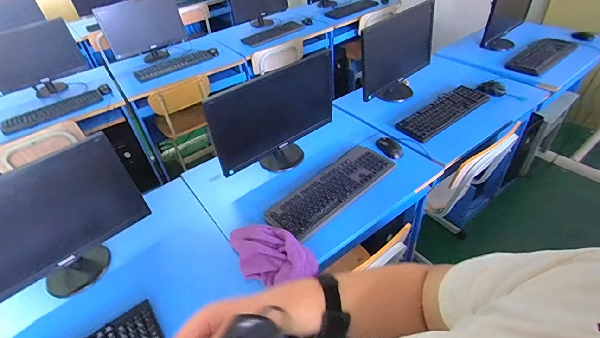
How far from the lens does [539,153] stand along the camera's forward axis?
6.930ft

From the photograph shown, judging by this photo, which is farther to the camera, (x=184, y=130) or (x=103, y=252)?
(x=184, y=130)

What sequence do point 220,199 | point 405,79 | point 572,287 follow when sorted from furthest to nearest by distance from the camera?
point 405,79, point 220,199, point 572,287

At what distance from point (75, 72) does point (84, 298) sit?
5.056 feet

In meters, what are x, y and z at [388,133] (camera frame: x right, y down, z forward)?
(0.343, -0.136, 1.265)

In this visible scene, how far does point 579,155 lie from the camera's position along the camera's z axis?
2156 millimetres

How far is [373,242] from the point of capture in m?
1.353

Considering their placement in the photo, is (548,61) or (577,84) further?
(577,84)

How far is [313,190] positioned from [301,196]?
0.154ft

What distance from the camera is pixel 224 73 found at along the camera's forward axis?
2068 mm

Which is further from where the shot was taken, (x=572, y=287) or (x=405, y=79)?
(x=405, y=79)

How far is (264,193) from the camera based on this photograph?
1112 millimetres

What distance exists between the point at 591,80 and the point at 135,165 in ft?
8.889

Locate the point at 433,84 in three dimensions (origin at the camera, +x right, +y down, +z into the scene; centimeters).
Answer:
(63.3, -39.8, 154.1)

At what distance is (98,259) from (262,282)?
483 millimetres

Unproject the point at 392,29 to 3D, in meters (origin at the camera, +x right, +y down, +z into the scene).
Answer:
(0.399, -0.600, 1.398)

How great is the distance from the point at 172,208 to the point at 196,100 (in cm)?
98.5

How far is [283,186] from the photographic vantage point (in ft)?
3.741

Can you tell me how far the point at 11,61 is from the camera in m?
1.706

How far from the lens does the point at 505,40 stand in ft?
5.957

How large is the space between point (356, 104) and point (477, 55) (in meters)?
0.789

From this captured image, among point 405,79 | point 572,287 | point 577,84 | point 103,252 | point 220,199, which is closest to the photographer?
point 572,287

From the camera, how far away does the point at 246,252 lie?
2.800 feet
